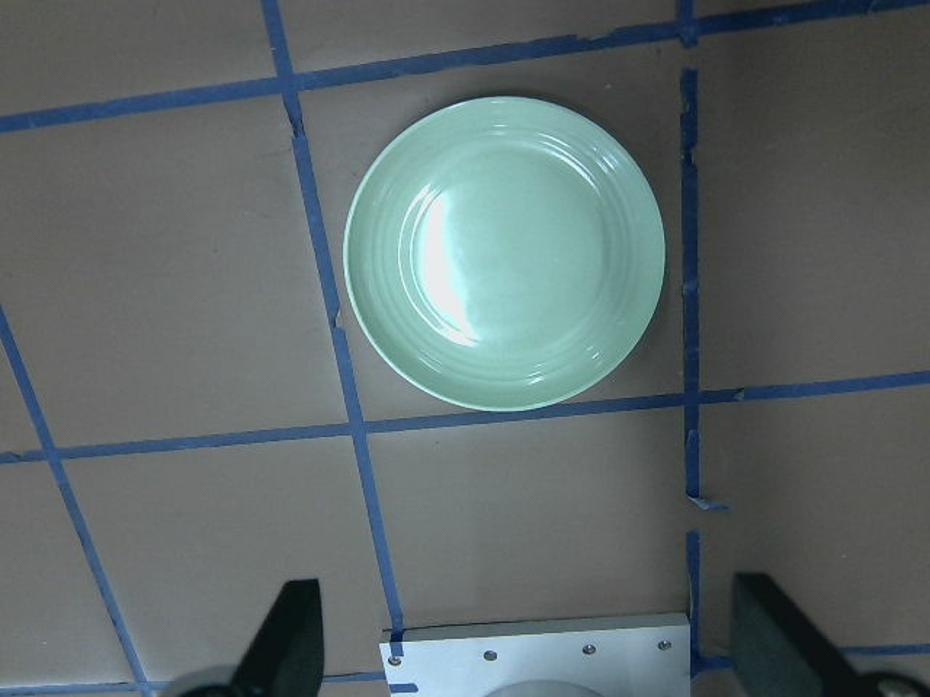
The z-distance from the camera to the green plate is 44 centimeters.
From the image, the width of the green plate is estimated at 21 centimeters.
